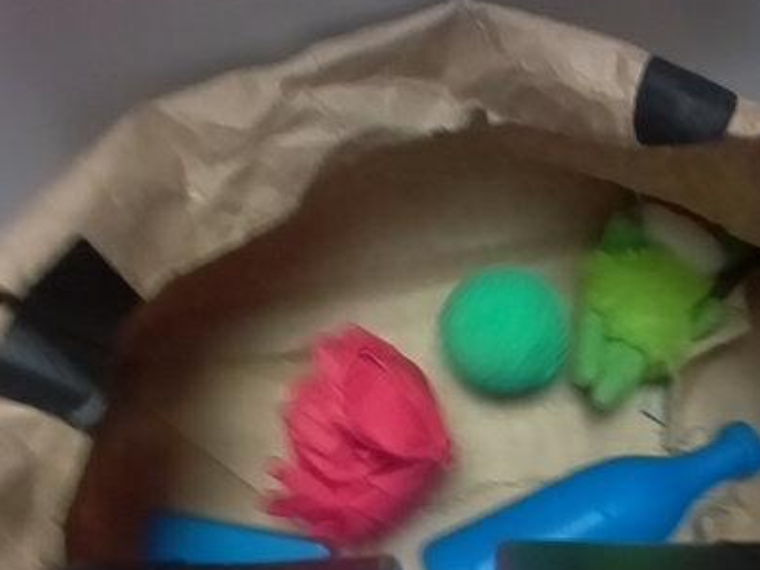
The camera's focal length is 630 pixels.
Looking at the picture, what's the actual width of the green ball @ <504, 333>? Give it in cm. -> 3.9 cm
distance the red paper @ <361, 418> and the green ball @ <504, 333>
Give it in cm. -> 5.0 cm
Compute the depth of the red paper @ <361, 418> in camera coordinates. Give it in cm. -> 17.3 cm
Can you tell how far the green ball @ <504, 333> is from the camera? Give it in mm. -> 187 mm
